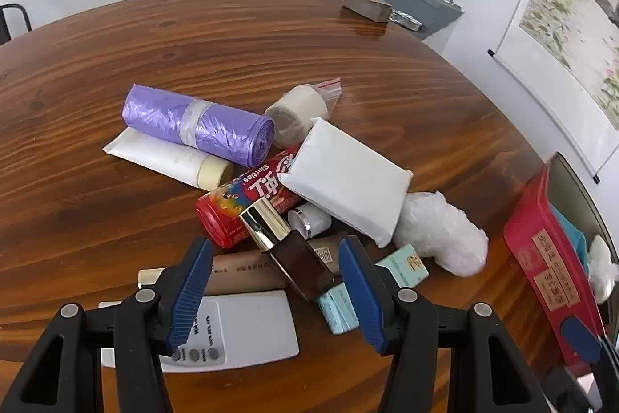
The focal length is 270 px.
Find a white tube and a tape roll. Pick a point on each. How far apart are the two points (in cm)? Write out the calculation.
White tube: pixel (171, 157), depth ≈ 16.9 cm
Tape roll: pixel (294, 117), depth ≈ 18.6 cm
Offset in the image plane ≈ 8.5 cm
Depth offset = 18.6 - 16.9 = 1.7 cm
Straight-line distance = √(offset in the image plane² + depth offset²) = √(8.5² + 1.7²) = 8.7 cm
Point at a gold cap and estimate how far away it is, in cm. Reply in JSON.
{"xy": [265, 225], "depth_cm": 13.0}
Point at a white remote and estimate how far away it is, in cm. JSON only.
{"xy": [247, 329], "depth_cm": 11.6}
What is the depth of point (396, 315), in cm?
6.8
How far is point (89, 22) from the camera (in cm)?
35.0
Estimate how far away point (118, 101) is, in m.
0.226
